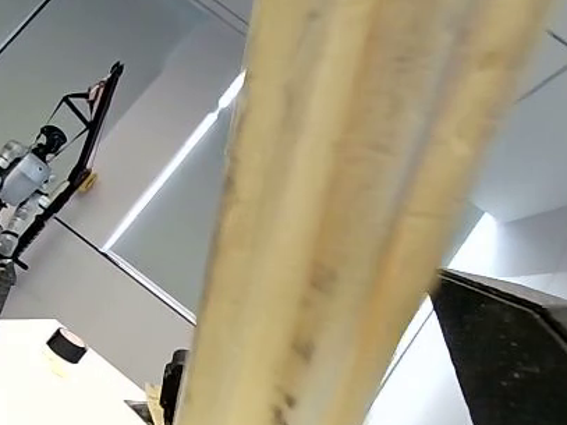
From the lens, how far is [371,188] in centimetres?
6.3

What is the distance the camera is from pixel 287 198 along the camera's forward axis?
6.3cm

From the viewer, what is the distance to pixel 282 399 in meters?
0.071

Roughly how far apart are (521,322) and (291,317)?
0.036 metres

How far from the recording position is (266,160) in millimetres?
62

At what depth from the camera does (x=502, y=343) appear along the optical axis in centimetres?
7.6

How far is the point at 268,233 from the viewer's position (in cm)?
6.5

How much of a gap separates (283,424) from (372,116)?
0.174 ft

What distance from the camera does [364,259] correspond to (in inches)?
2.61

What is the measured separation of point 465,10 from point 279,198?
3.2 cm

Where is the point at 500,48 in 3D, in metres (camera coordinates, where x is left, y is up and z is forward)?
(-0.027, 0.021, 0.059)

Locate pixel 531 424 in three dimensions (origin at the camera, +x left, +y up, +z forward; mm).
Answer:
(-38, -33, 69)

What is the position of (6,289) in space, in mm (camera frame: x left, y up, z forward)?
(63, -17, 88)

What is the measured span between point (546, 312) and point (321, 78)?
5.0 centimetres

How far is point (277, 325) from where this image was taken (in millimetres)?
68

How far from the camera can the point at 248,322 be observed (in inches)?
2.68

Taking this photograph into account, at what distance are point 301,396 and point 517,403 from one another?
0.113 feet
